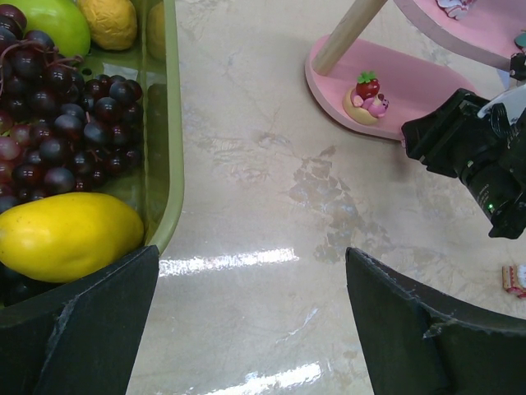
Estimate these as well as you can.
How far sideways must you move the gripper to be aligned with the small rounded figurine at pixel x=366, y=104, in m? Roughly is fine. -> 0.15 m to the right to line up with the small rounded figurine at pixel x=366, y=104.
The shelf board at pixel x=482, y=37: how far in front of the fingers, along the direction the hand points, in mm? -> 273 mm.
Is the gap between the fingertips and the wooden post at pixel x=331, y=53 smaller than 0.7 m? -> yep
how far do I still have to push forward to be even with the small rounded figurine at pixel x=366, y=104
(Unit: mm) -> 309 mm more.
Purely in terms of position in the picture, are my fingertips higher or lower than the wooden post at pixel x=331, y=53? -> The fingertips are lower in the picture.
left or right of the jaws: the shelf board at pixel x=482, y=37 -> The shelf board at pixel x=482, y=37? right.
